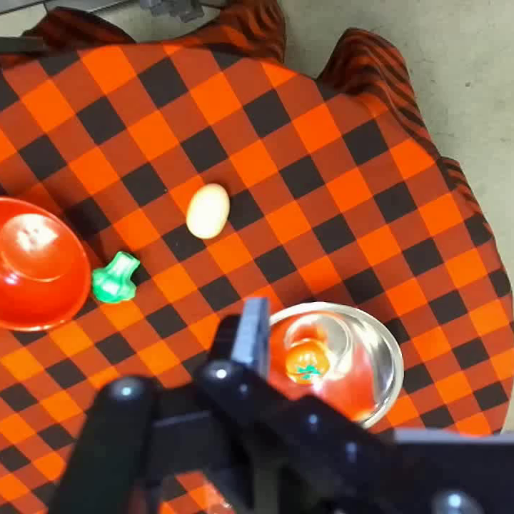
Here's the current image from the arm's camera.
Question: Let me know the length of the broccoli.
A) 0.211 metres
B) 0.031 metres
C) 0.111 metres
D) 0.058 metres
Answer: D

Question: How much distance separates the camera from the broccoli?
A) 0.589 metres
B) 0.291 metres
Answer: A

